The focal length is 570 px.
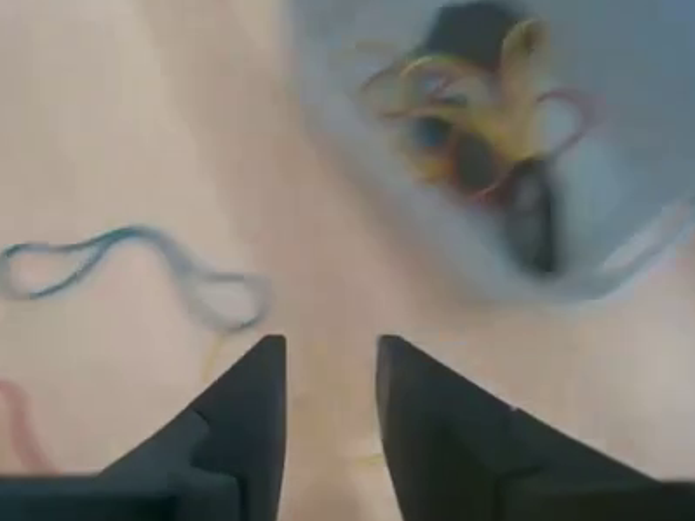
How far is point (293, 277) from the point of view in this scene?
29.3 centimetres

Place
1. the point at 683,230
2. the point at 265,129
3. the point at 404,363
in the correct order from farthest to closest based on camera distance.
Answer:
the point at 265,129, the point at 683,230, the point at 404,363

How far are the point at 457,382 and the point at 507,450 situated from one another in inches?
0.81

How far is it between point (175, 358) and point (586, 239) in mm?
221

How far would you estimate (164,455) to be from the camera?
0.195 feet

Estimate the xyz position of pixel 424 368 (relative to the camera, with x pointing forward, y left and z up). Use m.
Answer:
(0.091, -0.012, -0.017)

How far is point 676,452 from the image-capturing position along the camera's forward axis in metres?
0.310

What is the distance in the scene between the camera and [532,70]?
1.104 feet

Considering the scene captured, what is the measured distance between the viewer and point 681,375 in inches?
12.58

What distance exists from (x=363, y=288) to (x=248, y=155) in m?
0.094

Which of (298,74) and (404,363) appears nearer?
(404,363)

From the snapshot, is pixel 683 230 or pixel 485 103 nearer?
pixel 683 230

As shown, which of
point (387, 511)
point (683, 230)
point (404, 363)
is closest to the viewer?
point (404, 363)

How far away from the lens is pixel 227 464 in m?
0.059

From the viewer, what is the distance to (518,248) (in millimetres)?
311

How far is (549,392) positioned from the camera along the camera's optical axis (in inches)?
11.99

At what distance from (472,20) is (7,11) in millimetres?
261

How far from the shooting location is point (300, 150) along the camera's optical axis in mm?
309

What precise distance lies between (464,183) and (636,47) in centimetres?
10.1

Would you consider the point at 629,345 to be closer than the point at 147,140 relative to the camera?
No

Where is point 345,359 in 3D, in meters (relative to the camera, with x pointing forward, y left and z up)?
(0.289, 0.002, -0.050)

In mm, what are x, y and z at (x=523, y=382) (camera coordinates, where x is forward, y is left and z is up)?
(303, -89, -63)

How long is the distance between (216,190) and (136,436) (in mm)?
131
